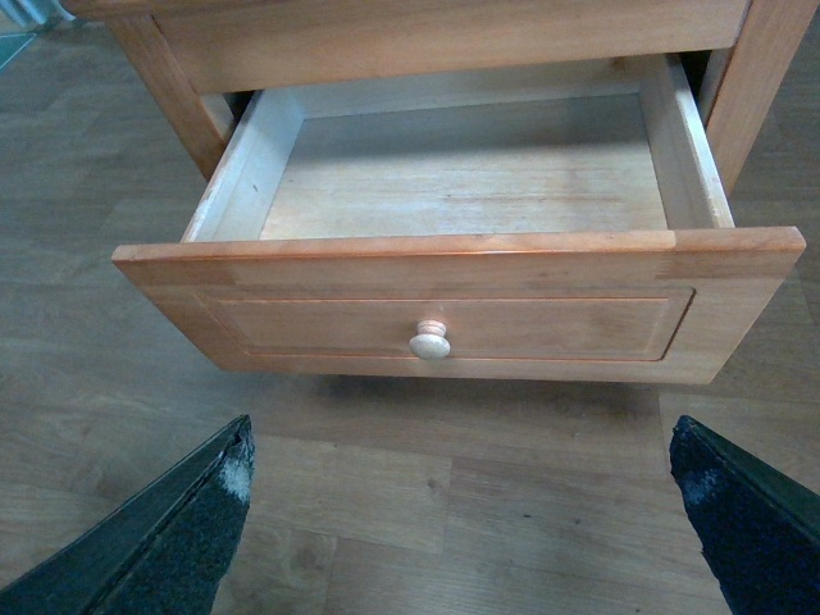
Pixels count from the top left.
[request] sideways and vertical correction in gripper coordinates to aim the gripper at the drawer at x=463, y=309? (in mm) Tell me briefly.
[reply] The gripper should go 22 mm right and 76 mm down.
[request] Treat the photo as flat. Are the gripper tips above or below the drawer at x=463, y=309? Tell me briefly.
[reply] The gripper tips appear below the drawer at x=463, y=309 in the photo.
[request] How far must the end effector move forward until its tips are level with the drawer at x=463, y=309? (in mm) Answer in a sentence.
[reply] The approach depth from the fingertips to the drawer at x=463, y=309 is about 181 mm.
